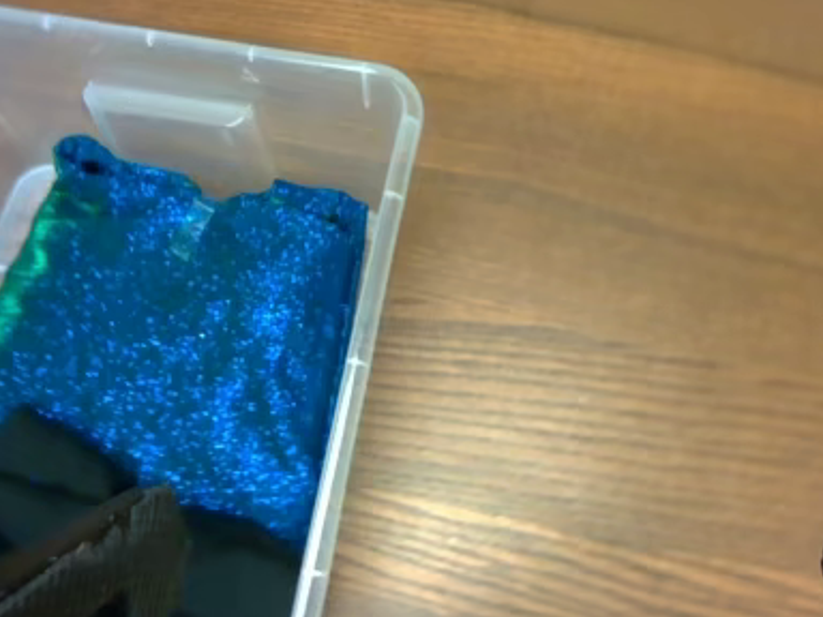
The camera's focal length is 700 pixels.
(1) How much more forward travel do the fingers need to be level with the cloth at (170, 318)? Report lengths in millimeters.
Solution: 239
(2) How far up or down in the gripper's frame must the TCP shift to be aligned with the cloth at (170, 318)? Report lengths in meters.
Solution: down 0.097
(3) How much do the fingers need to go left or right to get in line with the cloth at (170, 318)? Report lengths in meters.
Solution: left 0.172
